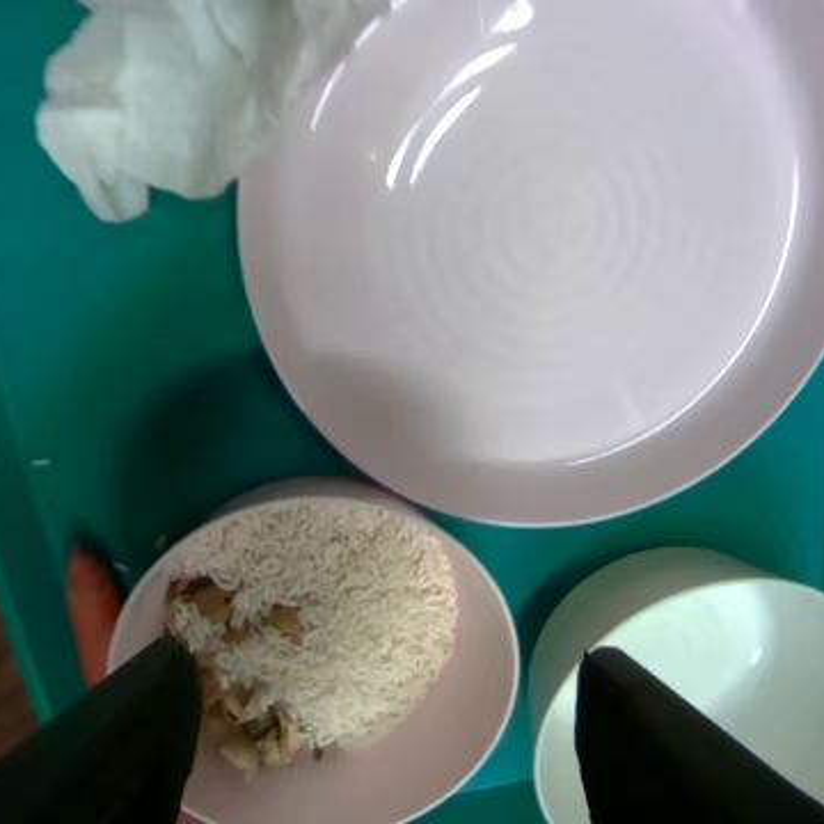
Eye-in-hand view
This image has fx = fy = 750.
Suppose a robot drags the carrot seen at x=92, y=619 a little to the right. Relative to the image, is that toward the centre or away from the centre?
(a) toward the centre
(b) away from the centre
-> (a)
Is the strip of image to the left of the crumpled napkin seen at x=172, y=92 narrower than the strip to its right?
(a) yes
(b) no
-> (a)
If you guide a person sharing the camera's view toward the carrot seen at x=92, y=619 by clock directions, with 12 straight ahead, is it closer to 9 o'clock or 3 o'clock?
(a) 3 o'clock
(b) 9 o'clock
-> (b)
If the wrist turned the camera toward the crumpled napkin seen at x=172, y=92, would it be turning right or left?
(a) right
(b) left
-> (b)
